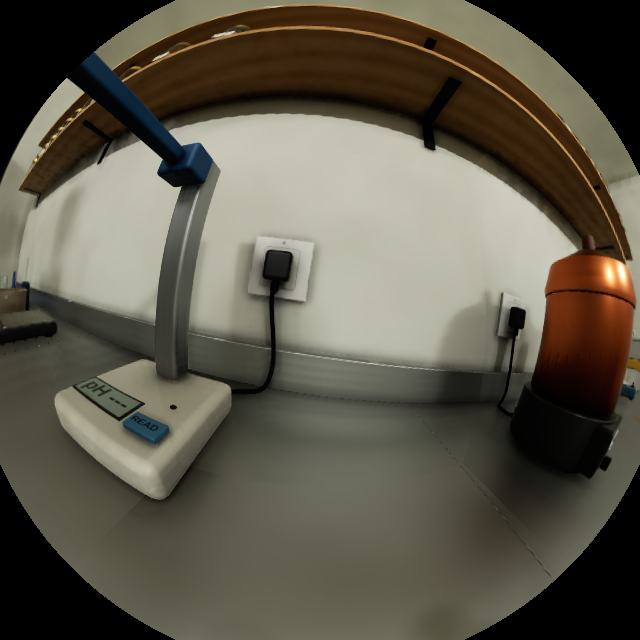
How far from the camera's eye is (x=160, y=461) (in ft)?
0.244

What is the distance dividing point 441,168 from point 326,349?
0.388 metres

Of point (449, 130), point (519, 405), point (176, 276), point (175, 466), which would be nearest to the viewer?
point (175, 466)

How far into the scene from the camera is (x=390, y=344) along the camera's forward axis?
301 millimetres

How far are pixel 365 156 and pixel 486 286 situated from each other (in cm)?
31.0

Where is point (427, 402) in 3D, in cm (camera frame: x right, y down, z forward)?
(17.5, 13.4, 29.6)

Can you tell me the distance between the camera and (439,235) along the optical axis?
0.941ft

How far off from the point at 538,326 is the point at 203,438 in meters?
0.637

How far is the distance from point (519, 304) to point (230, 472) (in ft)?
1.713

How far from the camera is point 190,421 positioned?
0.117 metres

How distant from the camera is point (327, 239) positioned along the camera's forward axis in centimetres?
28.5

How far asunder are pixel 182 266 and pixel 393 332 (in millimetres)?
279

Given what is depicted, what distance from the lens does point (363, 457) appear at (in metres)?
0.164

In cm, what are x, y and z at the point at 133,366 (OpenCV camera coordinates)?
(-19.8, 4.9, 15.9)

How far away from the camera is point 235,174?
0.270 m

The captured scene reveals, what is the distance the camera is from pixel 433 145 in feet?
0.864

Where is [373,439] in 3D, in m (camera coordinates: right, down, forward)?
(0.057, 0.127, 0.195)

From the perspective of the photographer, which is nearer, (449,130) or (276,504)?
(276,504)

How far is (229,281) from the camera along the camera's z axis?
0.943 ft

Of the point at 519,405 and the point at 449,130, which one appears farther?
the point at 449,130

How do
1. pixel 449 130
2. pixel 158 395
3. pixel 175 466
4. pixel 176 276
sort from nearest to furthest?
pixel 175 466, pixel 158 395, pixel 176 276, pixel 449 130

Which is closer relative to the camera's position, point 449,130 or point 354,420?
point 354,420

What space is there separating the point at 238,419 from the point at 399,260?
0.296m
